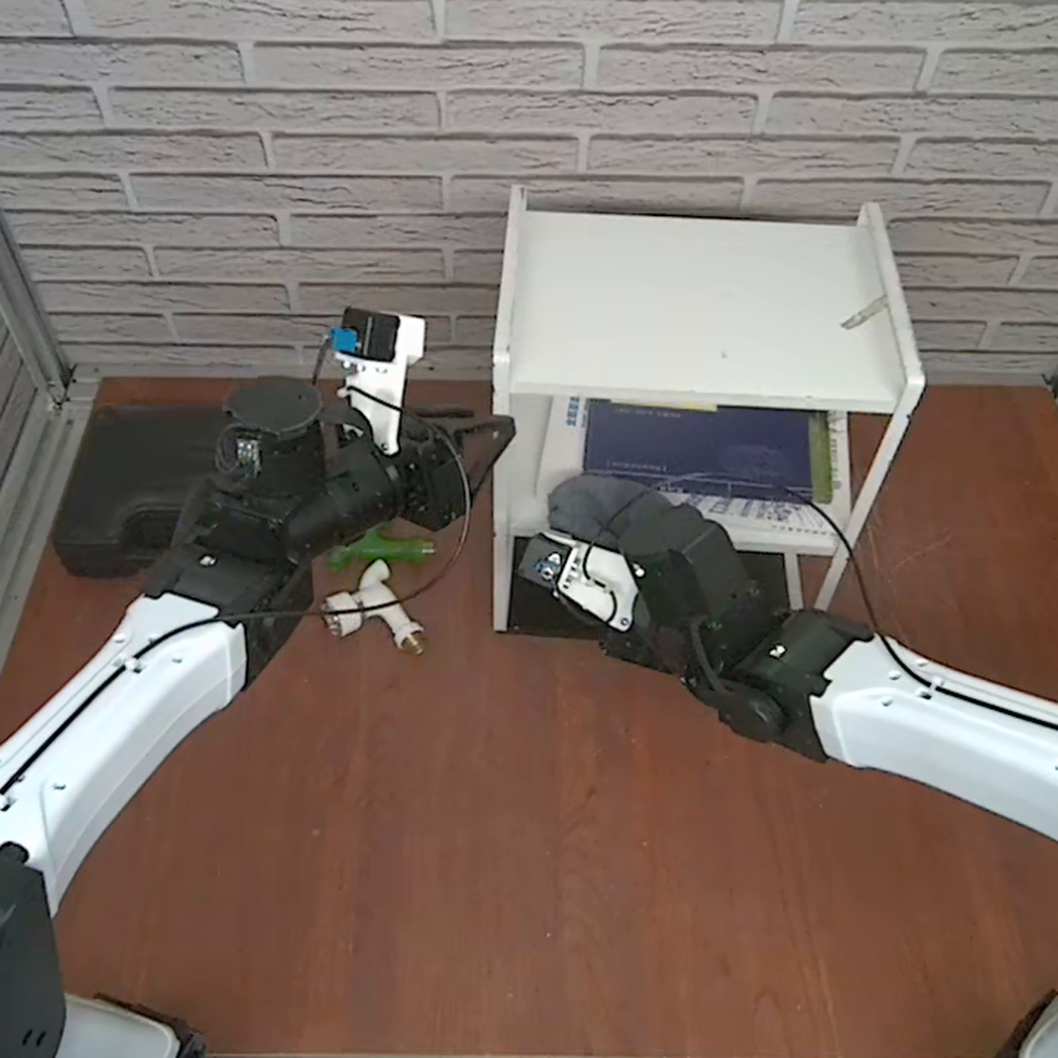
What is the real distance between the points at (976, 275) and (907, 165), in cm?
17.5
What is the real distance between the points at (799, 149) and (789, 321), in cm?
33.4
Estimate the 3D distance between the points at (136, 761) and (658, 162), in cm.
77.6
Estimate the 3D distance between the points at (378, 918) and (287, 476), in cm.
42.4
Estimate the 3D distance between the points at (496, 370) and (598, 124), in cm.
40.3
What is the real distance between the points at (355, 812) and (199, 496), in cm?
38.6
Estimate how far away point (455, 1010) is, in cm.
81.0
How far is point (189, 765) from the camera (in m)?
0.93
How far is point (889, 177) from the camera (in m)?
1.07
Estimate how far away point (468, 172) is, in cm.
105.8
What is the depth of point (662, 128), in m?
1.02
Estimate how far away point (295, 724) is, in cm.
96.1
